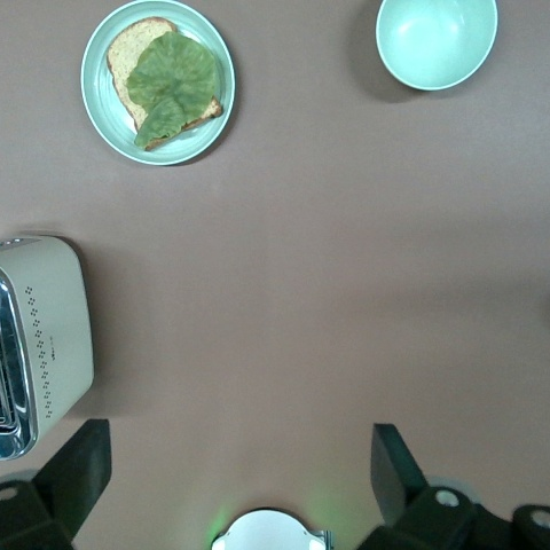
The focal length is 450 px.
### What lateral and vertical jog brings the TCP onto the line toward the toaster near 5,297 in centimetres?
left by 27.8 cm, up by 1.5 cm

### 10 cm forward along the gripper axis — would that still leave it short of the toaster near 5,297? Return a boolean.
true

